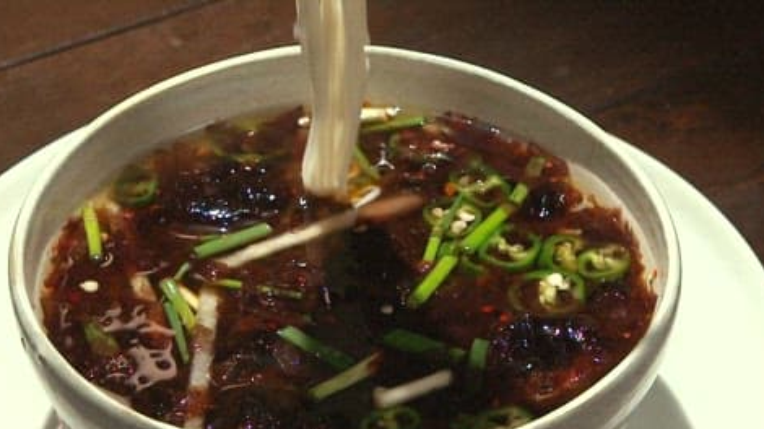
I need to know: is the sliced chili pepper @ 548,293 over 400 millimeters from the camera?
yes

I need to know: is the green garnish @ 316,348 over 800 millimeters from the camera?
no

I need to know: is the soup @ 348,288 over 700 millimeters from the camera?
no

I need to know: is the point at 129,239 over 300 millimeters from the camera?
yes

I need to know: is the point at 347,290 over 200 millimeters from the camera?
yes

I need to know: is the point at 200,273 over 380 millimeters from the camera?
yes

